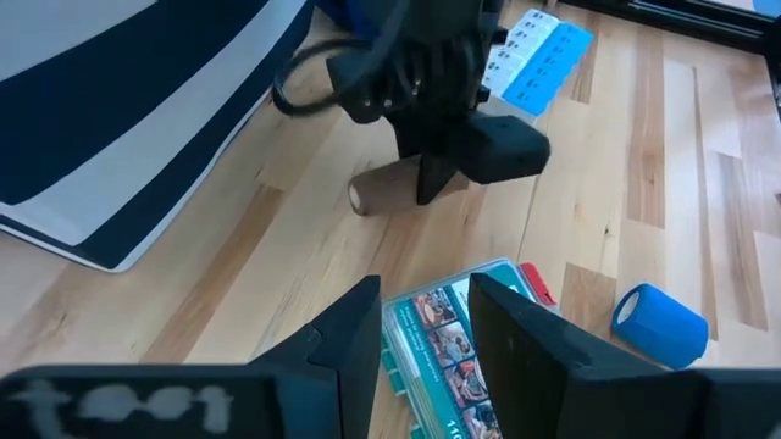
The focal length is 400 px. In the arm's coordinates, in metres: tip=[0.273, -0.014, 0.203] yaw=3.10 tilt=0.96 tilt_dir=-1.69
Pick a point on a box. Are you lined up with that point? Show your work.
Box: at (458, 354)
Where the gripper would land if lowered straight down: (373, 417)
Gap right in the picture ≈ 0.052 m
Gap up in the picture ≈ 0.032 m
Picture right, in the arm's axes = (cos(yaw), sin(yaw)) = (cos(3.10), sin(3.10)) = (-0.999, 0.042)
Picture up, in the arm's axes = (-sin(yaw), cos(yaw)) = (-0.042, -0.999)
Move = gap right * picture right + gap up * picture up = 0.052 * (-0.999, 0.042) + 0.032 * (-0.042, -0.999) = (-0.053, -0.030) m
Target = tip + move = (0.273, -0.014) + (-0.053, -0.030) = (0.220, -0.044) m
Distance to move = sqrt((-0.053)^2 + (-0.030)^2) = 0.061 m
Lined up (within 0.02 m)? 0.061 >= 0.02, so no
